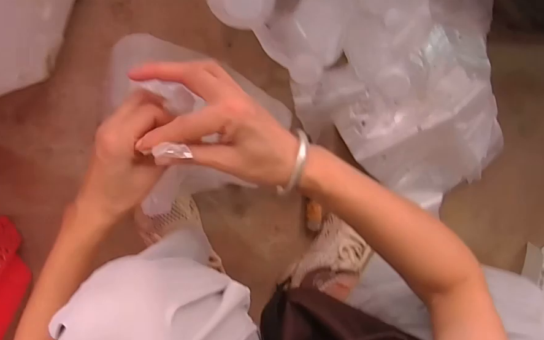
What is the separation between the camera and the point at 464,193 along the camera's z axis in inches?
26.70

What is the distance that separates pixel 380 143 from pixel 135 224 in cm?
40.0

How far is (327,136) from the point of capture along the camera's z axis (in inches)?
23.17

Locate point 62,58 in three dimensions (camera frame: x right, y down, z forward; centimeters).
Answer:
(-28.5, -17.0, 46.2)

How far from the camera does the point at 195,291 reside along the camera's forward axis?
23.1 cm

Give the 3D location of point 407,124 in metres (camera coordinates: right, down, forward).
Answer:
(0.217, -0.077, 0.573)

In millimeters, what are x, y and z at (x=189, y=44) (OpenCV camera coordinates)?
(-104, -174, 488)

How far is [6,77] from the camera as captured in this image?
299 mm

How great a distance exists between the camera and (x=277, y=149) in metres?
0.28

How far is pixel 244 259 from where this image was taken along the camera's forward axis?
2.032 ft

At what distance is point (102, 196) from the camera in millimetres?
284

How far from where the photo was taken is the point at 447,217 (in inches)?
26.52

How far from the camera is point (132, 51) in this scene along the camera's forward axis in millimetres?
415

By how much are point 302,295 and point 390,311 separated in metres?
0.13
